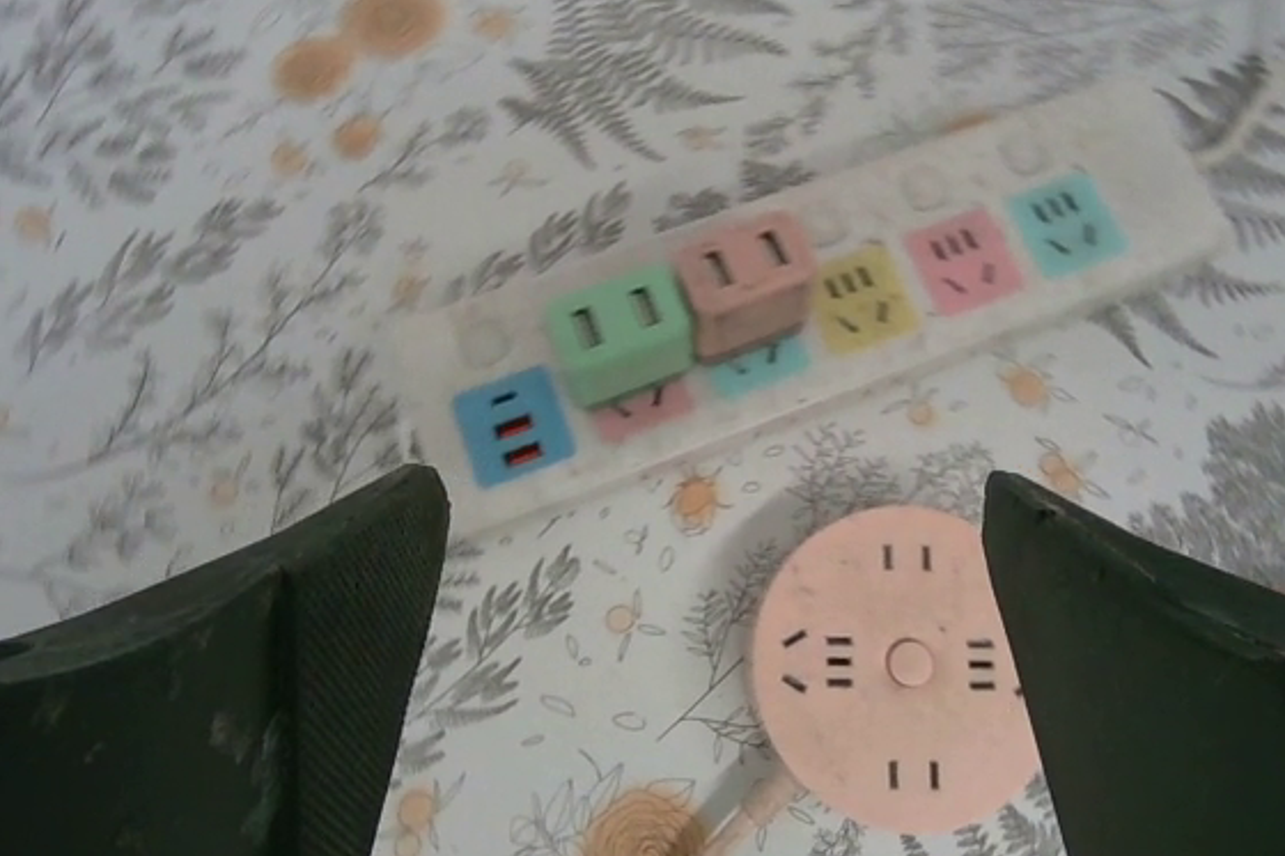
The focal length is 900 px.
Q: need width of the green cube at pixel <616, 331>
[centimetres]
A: 3.9 cm
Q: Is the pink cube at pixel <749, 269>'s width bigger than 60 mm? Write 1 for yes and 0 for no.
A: 0
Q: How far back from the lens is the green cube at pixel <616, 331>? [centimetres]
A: 26.1 cm
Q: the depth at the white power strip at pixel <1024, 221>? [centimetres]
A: 32.7 cm
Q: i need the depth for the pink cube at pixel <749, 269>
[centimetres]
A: 26.8 cm
